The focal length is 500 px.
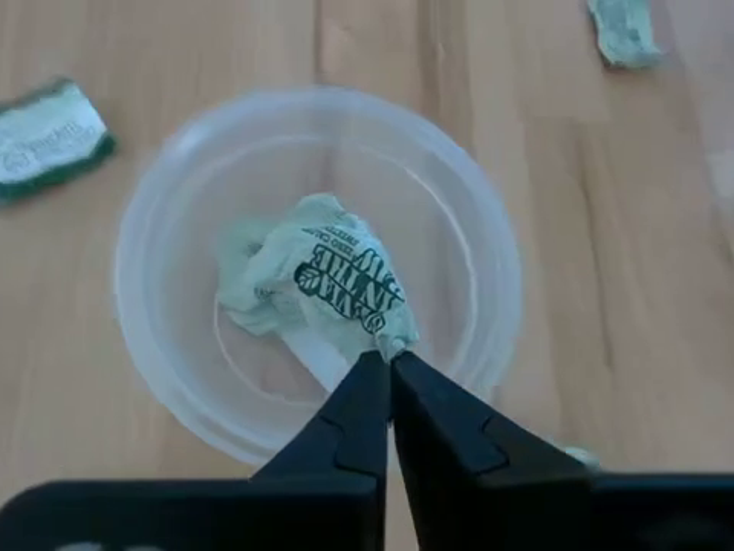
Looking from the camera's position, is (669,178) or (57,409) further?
(669,178)

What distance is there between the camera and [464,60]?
22.7 centimetres

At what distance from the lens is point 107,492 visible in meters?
0.034

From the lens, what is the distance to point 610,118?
235mm

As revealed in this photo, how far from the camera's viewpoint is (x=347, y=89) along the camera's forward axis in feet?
0.686

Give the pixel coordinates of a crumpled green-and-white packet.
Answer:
(329,283)

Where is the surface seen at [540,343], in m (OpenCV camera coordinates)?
(0.066, 0.026, 0.192)

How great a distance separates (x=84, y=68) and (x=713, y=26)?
308mm

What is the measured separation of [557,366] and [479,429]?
0.437 ft

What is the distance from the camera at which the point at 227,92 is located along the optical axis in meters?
0.197

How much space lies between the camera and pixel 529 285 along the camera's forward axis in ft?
0.653

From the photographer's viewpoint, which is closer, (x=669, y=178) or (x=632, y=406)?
(x=632, y=406)

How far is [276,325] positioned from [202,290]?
30 mm

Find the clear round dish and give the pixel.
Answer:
[156, 215]

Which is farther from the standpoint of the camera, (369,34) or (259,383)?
(369,34)

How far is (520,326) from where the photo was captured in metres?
0.193

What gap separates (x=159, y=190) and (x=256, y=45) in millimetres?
113

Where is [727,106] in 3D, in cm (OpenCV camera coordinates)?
(17.7, -8.3, 25.4)

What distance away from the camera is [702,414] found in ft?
0.651
